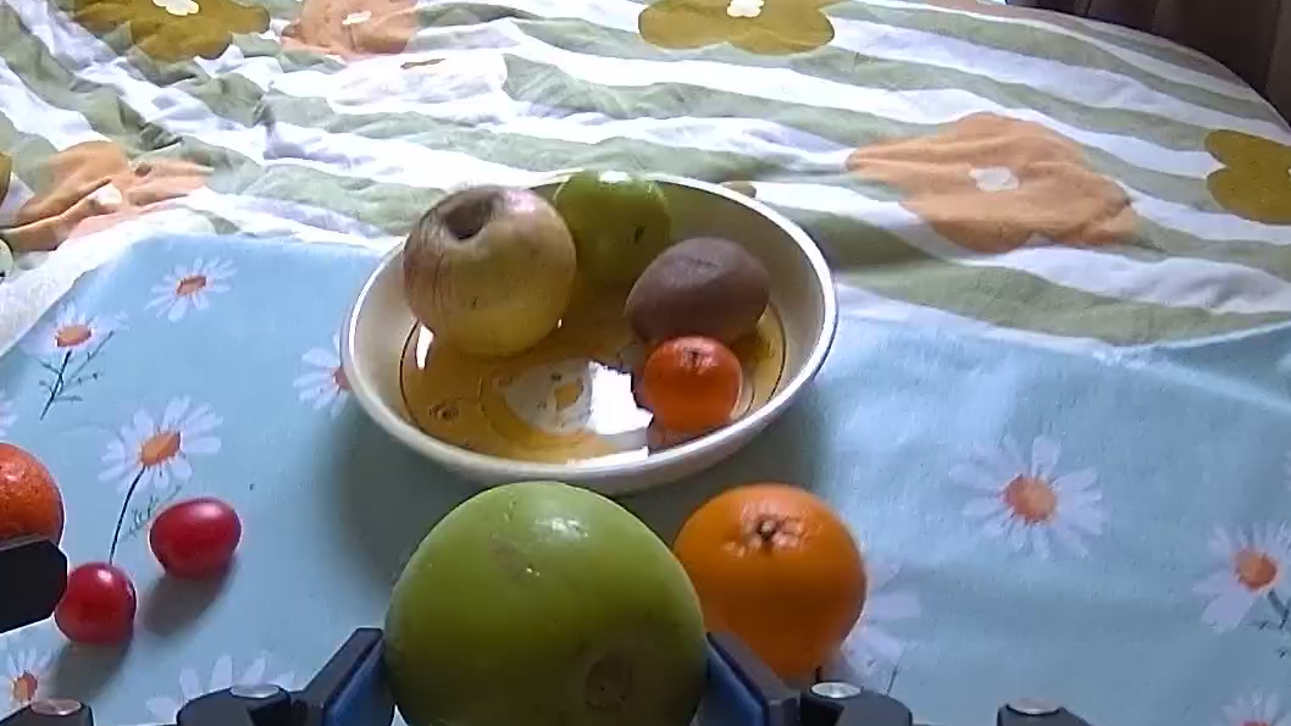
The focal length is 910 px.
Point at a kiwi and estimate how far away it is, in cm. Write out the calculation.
Position in the image: (707, 286)
Endpoints: (631, 289), (769, 289)
Span in the image = 769 - 631 = 138 px
True span ≈ 5.7 cm
Distance from the camera = focal length × true span / span in the image = 910 × 5.7 / 138 = 37.6 cm
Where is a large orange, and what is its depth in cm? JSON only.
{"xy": [774, 566], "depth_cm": 24.8}
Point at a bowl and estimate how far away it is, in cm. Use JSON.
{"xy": [550, 413], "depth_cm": 36.2}
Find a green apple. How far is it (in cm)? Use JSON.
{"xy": [543, 627], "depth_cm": 11.7}
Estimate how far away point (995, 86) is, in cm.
91.0
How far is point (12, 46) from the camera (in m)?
1.094
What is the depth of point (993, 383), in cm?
34.7
